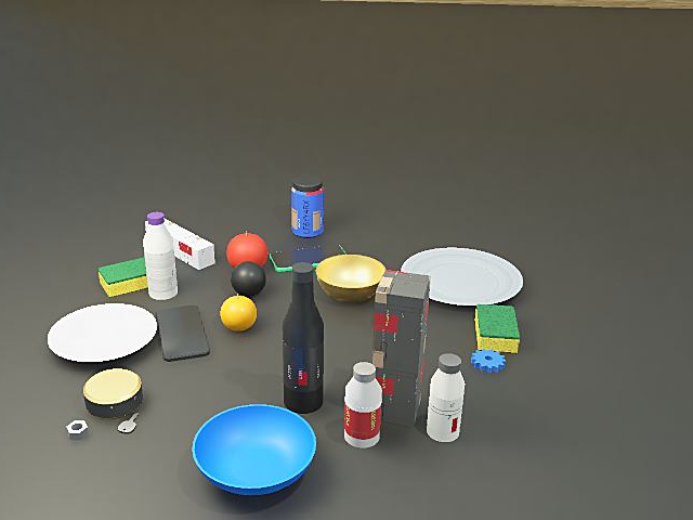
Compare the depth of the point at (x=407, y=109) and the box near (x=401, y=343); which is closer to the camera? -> The box near (x=401, y=343)
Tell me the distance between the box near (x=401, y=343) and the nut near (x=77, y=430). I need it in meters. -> Around 0.47 metres
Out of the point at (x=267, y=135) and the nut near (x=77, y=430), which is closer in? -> The nut near (x=77, y=430)
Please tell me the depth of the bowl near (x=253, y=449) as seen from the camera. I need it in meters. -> Around 1.06 metres
